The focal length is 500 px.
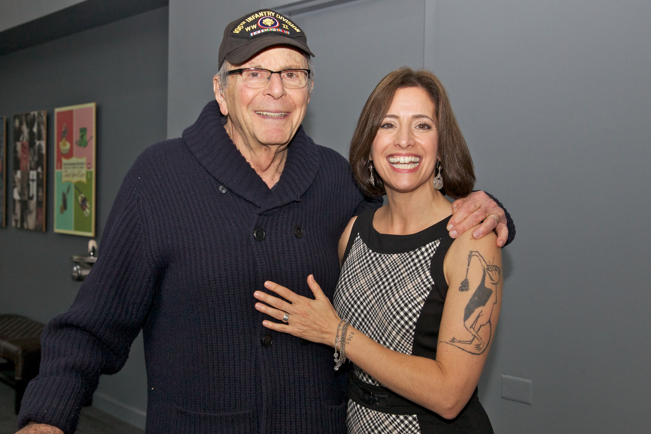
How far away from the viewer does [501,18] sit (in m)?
1.98

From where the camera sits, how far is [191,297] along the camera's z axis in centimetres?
133

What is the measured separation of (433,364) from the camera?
3.98ft

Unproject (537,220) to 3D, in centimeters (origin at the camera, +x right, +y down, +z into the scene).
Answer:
(83, 1, 195)

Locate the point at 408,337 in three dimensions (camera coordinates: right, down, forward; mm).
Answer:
(218, 314, 1307)

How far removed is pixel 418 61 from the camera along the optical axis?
2240 mm

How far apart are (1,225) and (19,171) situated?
749 mm

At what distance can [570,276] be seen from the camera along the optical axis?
1.88m

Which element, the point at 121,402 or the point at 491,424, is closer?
the point at 491,424

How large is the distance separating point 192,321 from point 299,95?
70 centimetres

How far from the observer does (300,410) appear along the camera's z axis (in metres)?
1.35

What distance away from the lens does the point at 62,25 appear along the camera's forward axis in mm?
4105

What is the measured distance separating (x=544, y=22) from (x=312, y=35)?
1.18 meters

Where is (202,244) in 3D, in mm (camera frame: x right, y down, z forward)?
(-327, 72, 1330)

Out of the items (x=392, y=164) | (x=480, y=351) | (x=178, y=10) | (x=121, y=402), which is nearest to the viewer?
(x=480, y=351)

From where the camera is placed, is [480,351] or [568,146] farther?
[568,146]

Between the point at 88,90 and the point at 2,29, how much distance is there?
90 cm

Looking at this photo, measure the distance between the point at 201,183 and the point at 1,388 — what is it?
14.8ft

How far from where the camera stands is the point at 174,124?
10.0 ft

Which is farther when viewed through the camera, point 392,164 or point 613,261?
point 613,261

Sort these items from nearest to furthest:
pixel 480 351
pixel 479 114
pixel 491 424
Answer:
pixel 480 351, pixel 491 424, pixel 479 114

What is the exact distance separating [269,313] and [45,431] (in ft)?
1.83

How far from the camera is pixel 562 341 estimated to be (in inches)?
75.2
